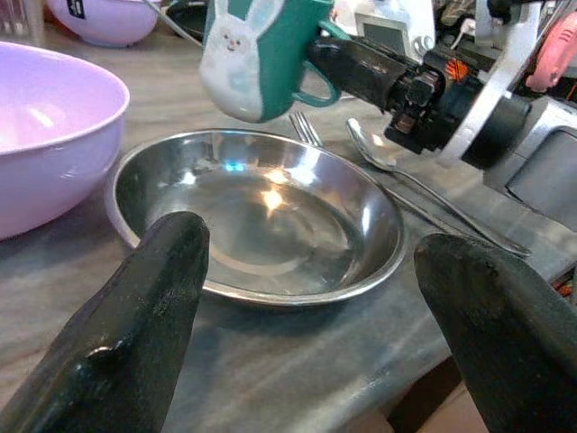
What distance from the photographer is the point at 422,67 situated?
0.214m

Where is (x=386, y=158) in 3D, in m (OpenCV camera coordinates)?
(0.088, -0.054, 0.337)

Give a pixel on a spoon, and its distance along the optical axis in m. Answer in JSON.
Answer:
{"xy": [383, 156], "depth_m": 0.337}

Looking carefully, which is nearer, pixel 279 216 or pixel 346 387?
pixel 346 387

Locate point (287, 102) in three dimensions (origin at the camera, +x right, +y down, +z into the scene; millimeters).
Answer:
(-2, -81, 257)

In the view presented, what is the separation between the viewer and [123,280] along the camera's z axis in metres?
0.065

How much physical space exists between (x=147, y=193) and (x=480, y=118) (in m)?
0.192

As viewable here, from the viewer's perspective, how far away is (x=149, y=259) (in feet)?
0.234

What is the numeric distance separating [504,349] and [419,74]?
0.614 feet

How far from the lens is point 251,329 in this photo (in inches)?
6.56

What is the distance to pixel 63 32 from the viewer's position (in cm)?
47.6

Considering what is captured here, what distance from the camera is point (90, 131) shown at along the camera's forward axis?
0.497 feet

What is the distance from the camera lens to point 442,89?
0.689ft

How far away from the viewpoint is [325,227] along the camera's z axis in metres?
0.234

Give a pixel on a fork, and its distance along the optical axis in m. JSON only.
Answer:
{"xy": [306, 131], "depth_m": 0.358}

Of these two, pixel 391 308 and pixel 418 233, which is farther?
pixel 418 233

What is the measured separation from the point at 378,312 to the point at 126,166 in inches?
5.94

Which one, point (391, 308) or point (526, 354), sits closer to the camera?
point (526, 354)
